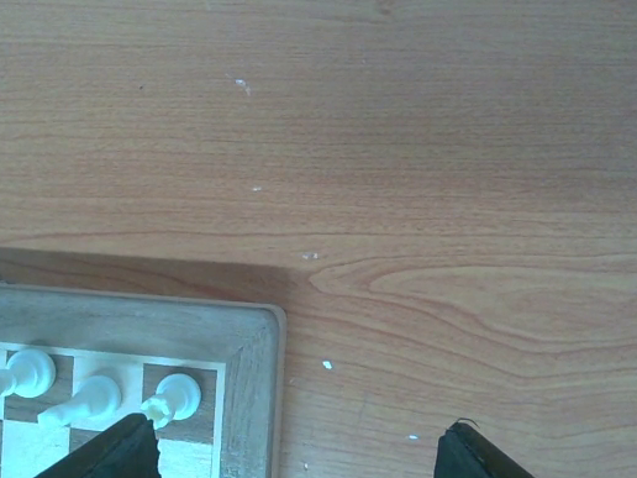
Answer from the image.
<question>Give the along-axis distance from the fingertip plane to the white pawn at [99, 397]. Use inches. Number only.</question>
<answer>3.0</answer>
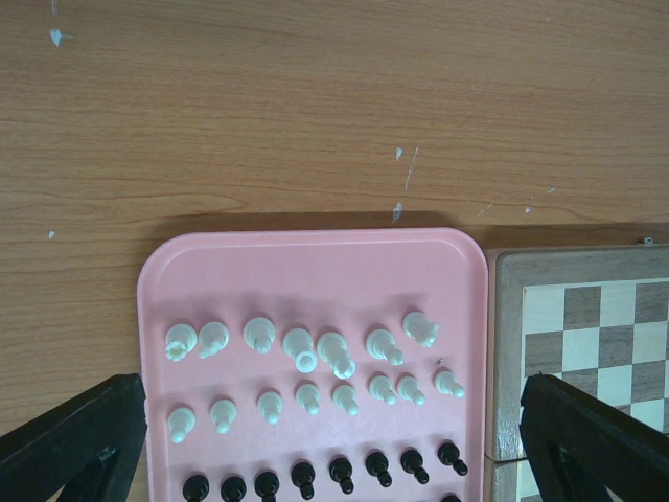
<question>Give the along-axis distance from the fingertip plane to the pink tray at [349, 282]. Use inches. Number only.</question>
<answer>6.3</answer>
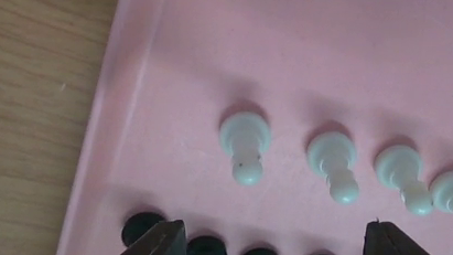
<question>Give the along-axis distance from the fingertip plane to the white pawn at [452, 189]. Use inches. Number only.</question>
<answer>1.9</answer>
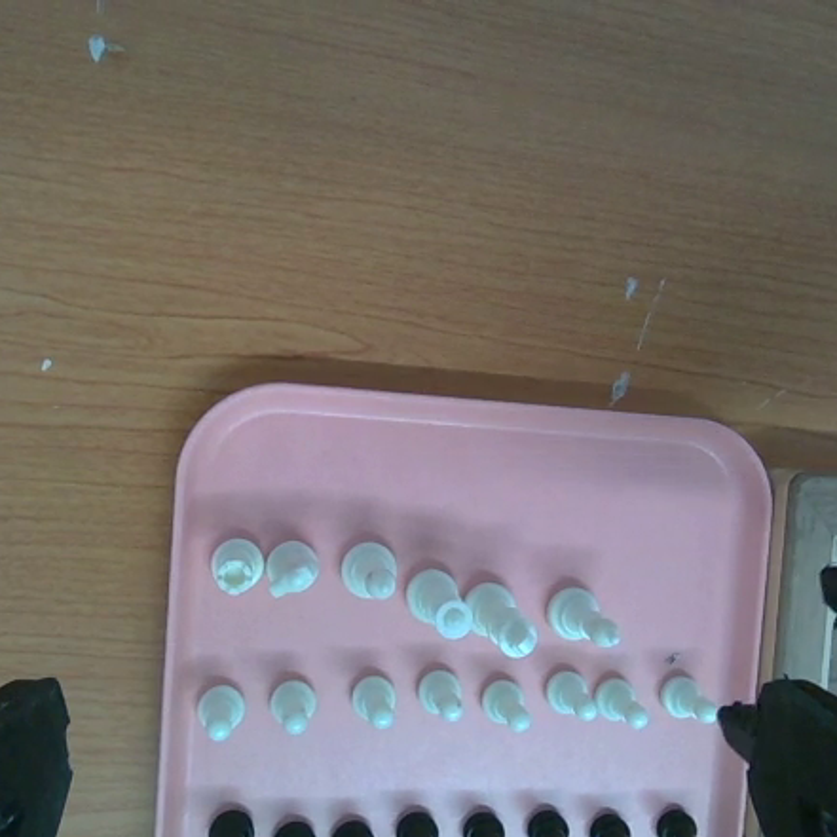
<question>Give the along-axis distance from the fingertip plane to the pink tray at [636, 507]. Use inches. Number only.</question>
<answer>7.1</answer>
